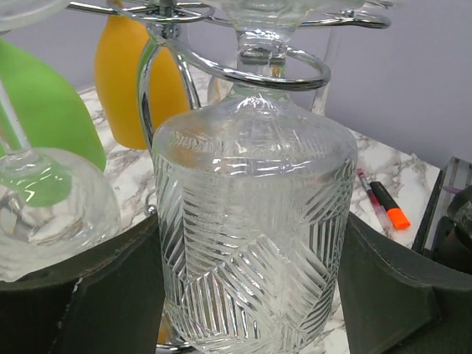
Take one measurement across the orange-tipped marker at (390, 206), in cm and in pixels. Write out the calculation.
Physical span ≈ 10.3 cm
Opposite edges: (373, 181), (405, 229)
Span in pixels = √((405 - 373)² + (229 - 181)²) = 58 px
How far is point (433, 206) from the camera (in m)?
0.581
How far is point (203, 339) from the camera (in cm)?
10.5
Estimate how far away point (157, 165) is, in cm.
9.2
